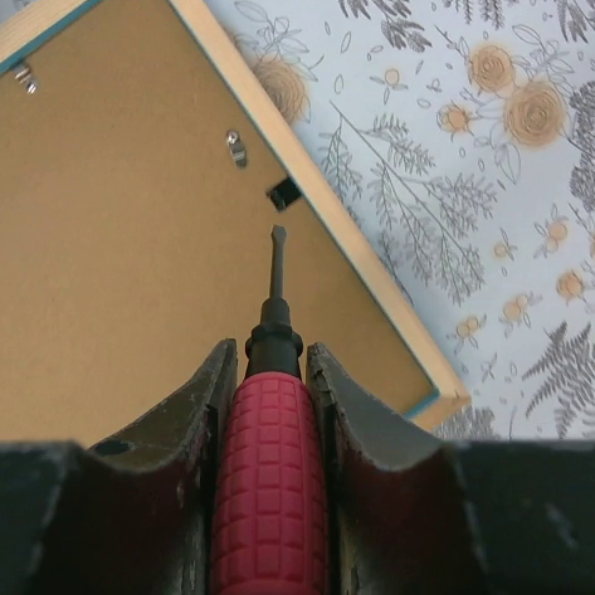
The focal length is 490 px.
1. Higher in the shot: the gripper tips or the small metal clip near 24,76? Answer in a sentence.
In the shot, the small metal clip near 24,76 appears higher than the gripper tips.
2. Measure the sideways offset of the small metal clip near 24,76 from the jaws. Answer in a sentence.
The sideways correction needed to align the end effector with the small metal clip near 24,76 is 135 millimeters left.
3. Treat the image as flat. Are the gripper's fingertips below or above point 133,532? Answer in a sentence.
The gripper's fingertips appear above point 133,532 in the image.
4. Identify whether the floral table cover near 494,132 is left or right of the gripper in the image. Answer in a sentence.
To line up with the floral table cover near 494,132, the gripper must shift right.
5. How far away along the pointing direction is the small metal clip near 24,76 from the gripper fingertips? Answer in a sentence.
The fingertips would draw level with the small metal clip near 24,76 after a forward move of 183 millimeters.
